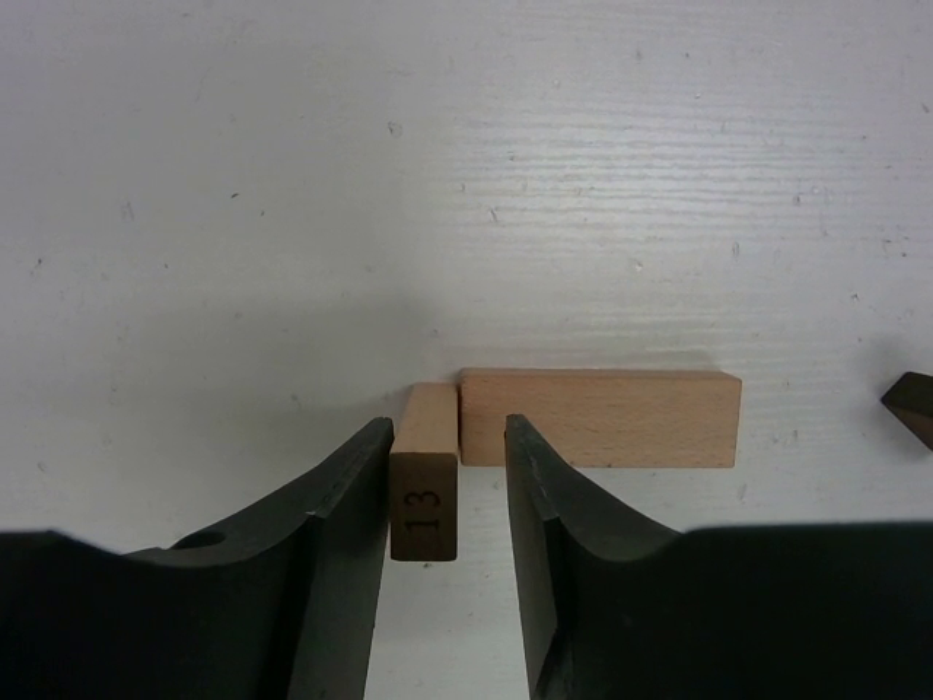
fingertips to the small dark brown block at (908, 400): 159 mm
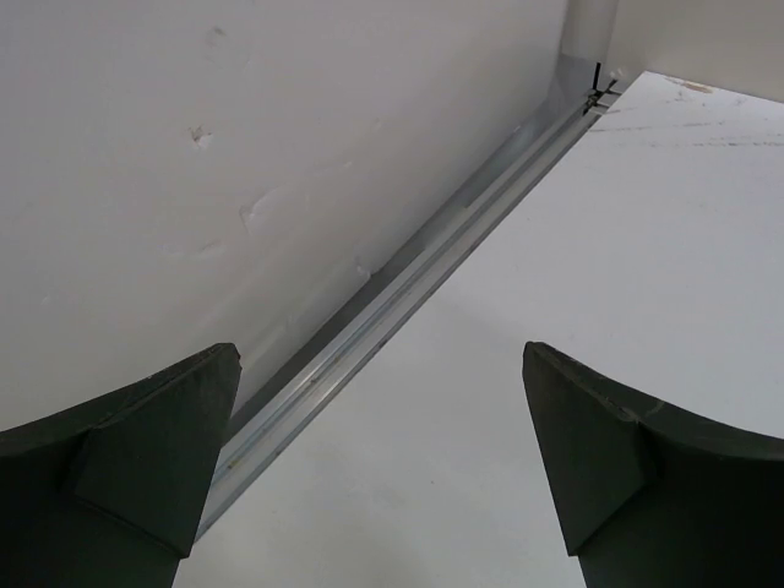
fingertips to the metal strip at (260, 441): 217 mm
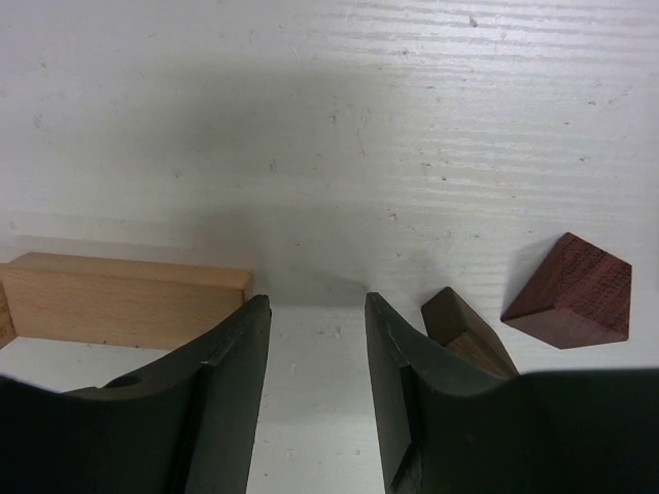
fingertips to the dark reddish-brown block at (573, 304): 86 mm
